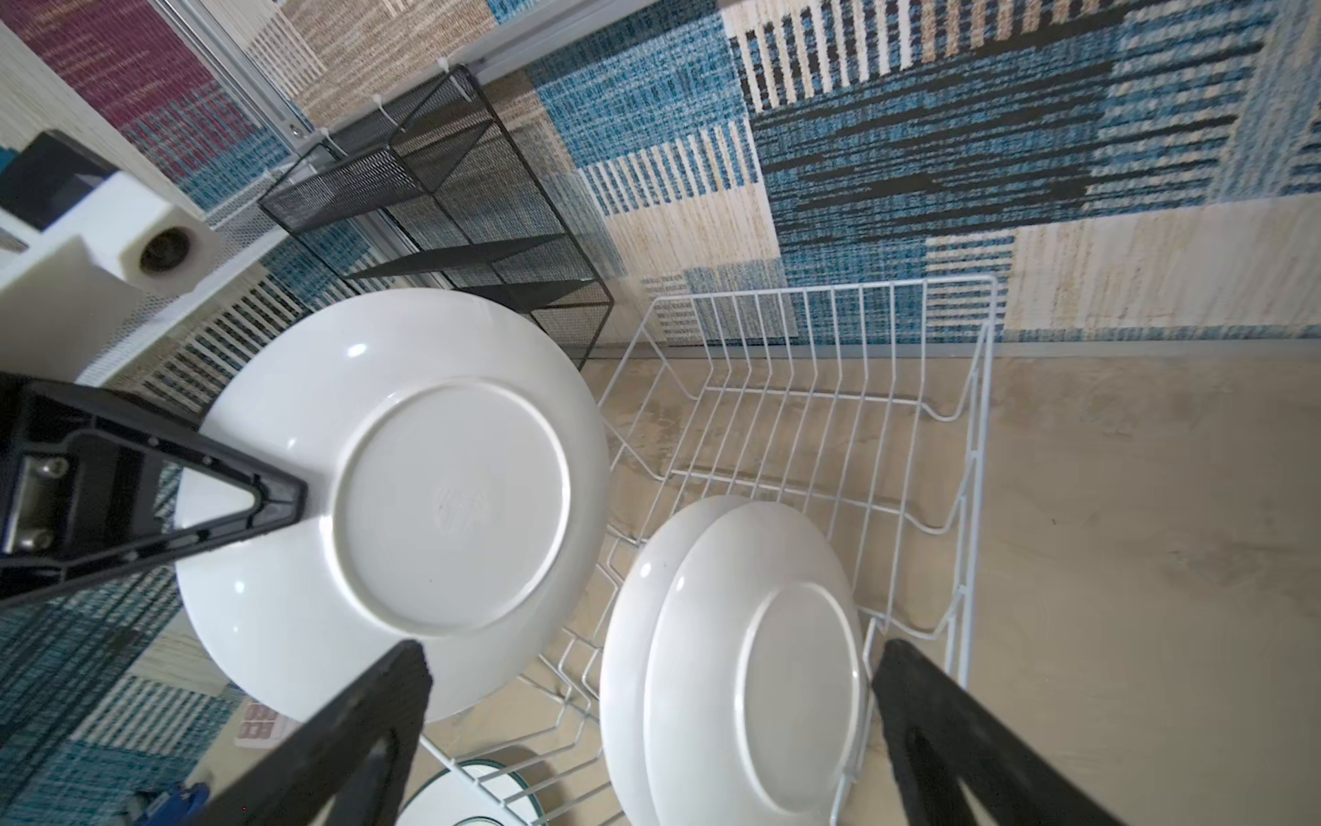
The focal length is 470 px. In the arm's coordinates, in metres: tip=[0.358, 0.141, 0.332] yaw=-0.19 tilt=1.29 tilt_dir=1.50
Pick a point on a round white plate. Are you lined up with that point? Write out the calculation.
Round white plate: pixel (754, 701)
Where the gripper would land if it went straight down: below the picture
Error right in the picture ≈ -0.017 m
Error up in the picture ≈ 0.040 m
Picture right, in the arm's axes = (cos(yaw), sin(yaw)) = (cos(-0.19), sin(-0.19)) = (0.982, -0.189)
Picture up, in the arm's axes = (-sin(yaw), cos(yaw)) = (0.189, 0.982)
Move = error right * picture right + error up * picture up = -0.017 * (0.982, -0.189) + 0.040 * (0.189, 0.982) = (-0.009, 0.042) m
Goal = tip + move = (0.358, 0.141) + (-0.009, 0.042) = (0.349, 0.183) m
Length of the move = sqrt((-0.009)^2 + 0.042^2) = 0.043 m
Lined up (within 0.02 m)? 0.043 >= 0.02, so no
